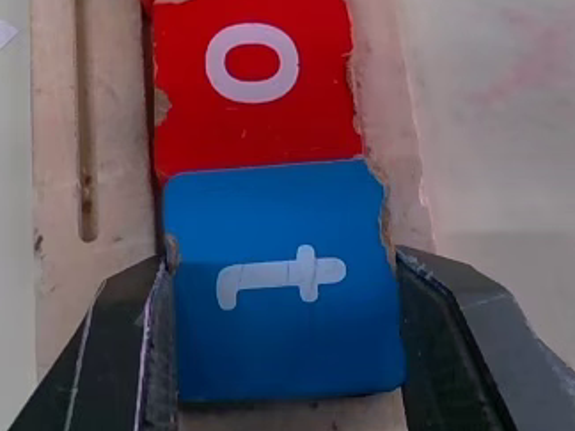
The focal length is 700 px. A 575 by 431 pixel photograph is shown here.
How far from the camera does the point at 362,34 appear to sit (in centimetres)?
11.1

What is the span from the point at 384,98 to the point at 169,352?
0.051 meters

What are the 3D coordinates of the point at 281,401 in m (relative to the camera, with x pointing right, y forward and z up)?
(-0.001, 0.095, -0.025)

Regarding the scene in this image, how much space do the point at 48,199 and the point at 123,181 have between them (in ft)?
0.038

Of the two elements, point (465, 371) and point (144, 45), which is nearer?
point (465, 371)

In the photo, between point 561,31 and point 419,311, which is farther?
point 561,31

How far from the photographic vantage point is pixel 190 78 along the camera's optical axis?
104 mm

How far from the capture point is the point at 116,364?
0.068m

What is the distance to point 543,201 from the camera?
0.114 metres

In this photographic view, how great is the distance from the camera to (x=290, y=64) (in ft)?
0.346

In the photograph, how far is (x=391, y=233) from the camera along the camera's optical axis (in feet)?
0.339

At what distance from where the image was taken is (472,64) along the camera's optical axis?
0.390 ft

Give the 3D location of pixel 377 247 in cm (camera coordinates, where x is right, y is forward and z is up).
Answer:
(1.2, 9.5, -0.4)

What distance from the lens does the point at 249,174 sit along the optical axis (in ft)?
0.329

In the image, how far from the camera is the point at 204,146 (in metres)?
0.101

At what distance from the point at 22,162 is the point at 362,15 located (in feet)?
0.191

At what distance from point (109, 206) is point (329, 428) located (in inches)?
1.75

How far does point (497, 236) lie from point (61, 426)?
0.074 meters

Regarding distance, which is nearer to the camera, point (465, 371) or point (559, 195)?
point (465, 371)

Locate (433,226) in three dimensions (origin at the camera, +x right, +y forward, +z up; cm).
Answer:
(2.3, 11.2, -0.2)

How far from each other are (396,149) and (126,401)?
5.9 cm
